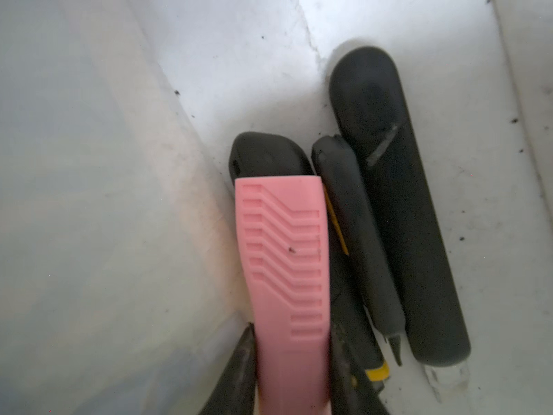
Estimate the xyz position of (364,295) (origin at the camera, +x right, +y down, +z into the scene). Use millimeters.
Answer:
(43, 39, 110)

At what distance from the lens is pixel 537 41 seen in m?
0.105

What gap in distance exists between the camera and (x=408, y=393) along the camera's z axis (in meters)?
0.139

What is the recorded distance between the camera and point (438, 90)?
11.3 centimetres

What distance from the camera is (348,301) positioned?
11.1 centimetres

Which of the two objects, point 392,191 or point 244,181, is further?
point 392,191

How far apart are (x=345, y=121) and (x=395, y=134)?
2.3cm

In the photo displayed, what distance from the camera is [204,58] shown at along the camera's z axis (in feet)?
0.392

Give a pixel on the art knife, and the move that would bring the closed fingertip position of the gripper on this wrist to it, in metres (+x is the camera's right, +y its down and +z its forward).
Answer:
[357, 244], offset (0.032, -0.033, 0.009)

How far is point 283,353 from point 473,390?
0.453 ft

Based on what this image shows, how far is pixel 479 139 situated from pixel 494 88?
24 mm

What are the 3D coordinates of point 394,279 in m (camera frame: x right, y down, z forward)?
(0.057, 0.032, 0.110)

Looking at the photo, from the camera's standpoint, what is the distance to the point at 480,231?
12.1 centimetres

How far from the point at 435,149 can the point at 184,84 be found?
0.135 meters

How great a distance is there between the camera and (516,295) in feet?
0.406

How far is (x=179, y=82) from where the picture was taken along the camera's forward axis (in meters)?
0.122

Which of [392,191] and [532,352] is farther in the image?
[532,352]

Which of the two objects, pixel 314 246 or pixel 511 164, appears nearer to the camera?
pixel 314 246
